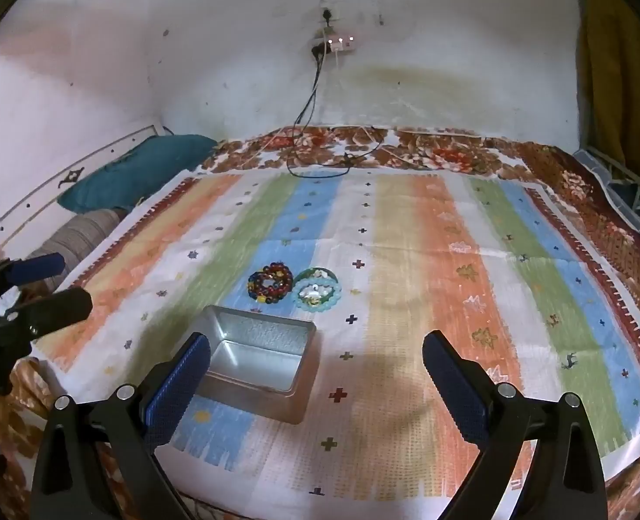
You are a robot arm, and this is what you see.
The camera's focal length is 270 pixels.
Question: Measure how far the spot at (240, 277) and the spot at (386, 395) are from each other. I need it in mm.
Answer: About 310mm, straight-line.

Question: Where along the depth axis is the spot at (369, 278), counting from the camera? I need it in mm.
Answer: 418mm or so.

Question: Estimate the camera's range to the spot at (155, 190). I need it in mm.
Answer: Looks like 811mm.

